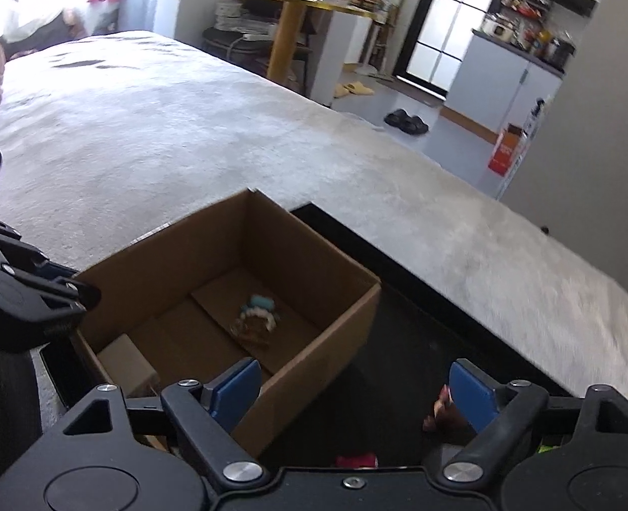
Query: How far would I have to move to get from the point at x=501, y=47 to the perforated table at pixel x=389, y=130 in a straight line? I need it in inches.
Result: can't see any perforated table
